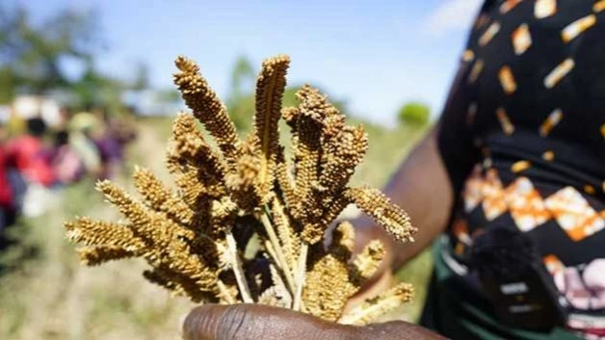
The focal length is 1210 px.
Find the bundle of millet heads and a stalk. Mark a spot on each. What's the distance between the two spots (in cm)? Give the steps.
Bundle of millet heads: at (253, 206), depth ≈ 75.7 cm
Stalk: at (277, 250), depth ≈ 77.2 cm
Difference in the image plane ≈ 3.2 cm
Depth difference = 77.2 − 75.7 = 1.5 cm
Distance = √(difference in the image plane² + depth difference²) = √(3.2² + 1.5²) = 3.5 cm
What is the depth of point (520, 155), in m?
0.945
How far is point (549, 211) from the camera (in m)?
0.906
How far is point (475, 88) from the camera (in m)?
0.999
